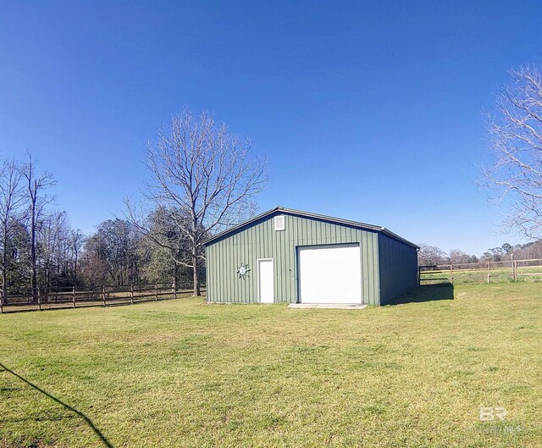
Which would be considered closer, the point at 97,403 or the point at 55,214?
the point at 97,403

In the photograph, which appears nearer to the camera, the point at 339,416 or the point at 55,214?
the point at 339,416

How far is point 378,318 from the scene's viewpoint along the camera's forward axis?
390 inches

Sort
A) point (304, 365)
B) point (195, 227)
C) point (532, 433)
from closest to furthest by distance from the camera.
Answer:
point (532, 433) < point (304, 365) < point (195, 227)

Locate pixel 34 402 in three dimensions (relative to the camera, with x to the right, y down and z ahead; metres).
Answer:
(-2.70, 2.04, 4.05)

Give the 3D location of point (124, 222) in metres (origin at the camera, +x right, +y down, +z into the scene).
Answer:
(-17.50, -0.20, 42.59)

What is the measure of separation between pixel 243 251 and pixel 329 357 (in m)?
10.2

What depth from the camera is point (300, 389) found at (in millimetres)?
4270

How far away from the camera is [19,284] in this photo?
25250 millimetres

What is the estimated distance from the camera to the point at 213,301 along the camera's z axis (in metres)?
16.5

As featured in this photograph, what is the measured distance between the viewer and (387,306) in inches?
492

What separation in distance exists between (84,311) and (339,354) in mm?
13469

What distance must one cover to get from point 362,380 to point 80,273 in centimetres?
3587

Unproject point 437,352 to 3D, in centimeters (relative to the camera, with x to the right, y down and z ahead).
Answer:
(271, 209, 578)

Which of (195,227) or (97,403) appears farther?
(195,227)

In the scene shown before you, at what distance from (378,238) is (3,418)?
11853 millimetres

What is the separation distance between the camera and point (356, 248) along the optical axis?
1342 cm

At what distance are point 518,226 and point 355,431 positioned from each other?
9.95 m

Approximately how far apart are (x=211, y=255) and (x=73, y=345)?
966 centimetres

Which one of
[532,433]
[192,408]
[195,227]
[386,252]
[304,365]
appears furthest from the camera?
[195,227]

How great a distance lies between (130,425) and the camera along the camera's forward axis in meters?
3.37

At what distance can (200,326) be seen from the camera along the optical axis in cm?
935

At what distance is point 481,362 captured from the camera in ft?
16.8
